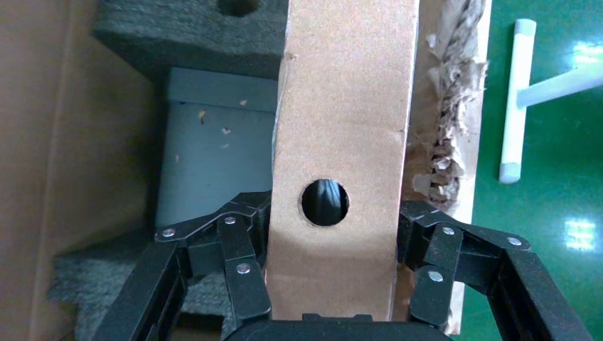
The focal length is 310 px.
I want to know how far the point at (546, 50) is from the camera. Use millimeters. 1227 millimeters.
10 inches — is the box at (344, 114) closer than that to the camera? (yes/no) Yes.
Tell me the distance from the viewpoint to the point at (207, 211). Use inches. 14.5 inches.
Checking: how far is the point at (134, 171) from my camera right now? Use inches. 14.4 inches.
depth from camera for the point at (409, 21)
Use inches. 4.5 inches.
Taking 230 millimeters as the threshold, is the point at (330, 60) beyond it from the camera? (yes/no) No.
